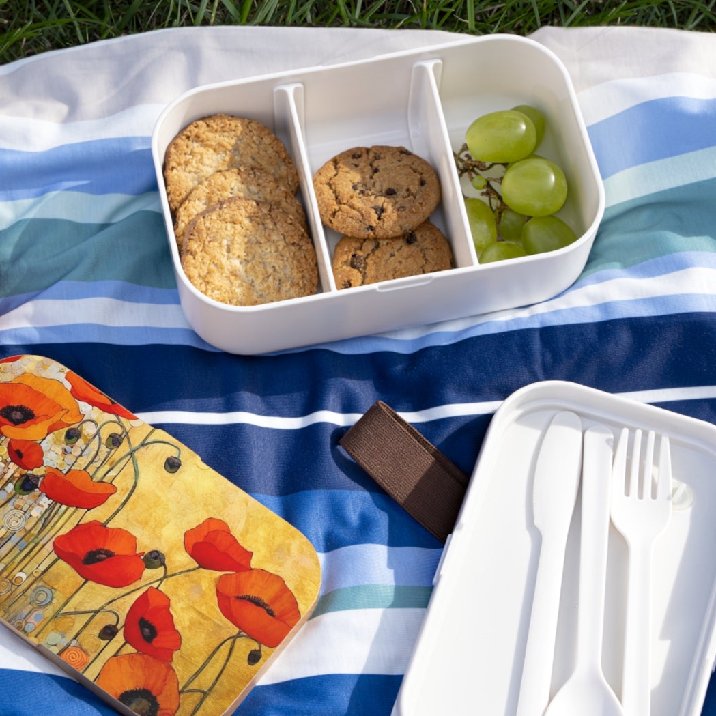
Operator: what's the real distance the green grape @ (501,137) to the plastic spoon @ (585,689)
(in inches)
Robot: About 8.9 inches.
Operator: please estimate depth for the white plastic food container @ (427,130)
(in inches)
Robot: About 25.3 inches.
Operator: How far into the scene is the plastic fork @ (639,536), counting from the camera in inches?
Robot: About 23.2 inches.
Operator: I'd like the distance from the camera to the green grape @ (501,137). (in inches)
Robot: About 24.4 inches.
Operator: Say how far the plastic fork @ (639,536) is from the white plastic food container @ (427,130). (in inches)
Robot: About 7.6 inches.
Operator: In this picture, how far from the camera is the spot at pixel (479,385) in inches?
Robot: About 24.8 inches.
